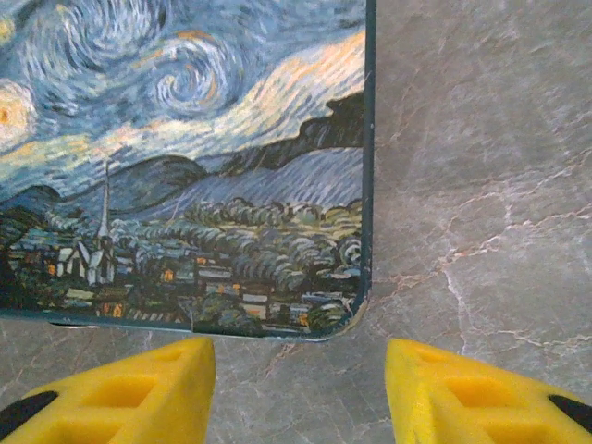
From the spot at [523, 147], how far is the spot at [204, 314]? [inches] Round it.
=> Estimated: 6 in.
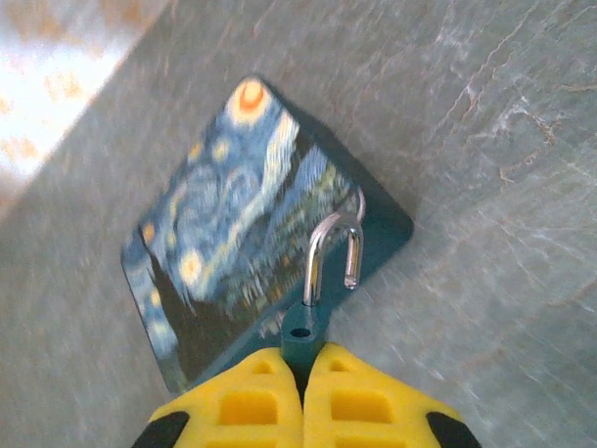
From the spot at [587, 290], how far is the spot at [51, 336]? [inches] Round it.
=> Estimated: 23 in.
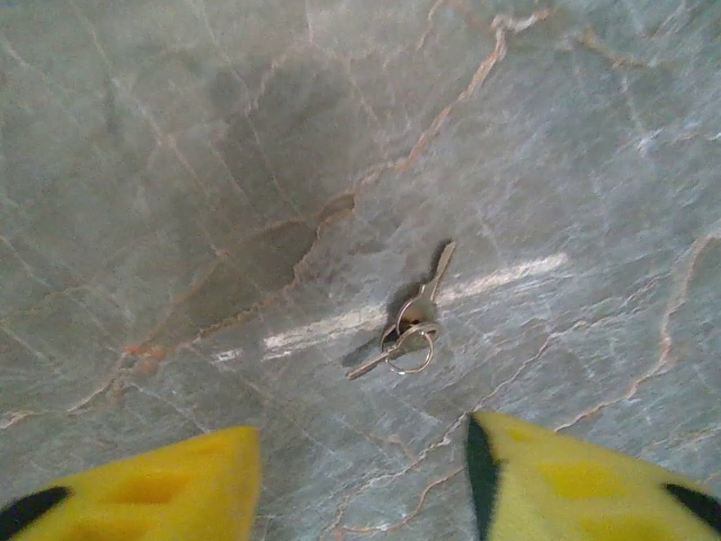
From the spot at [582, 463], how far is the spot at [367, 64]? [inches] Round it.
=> Estimated: 4 in.
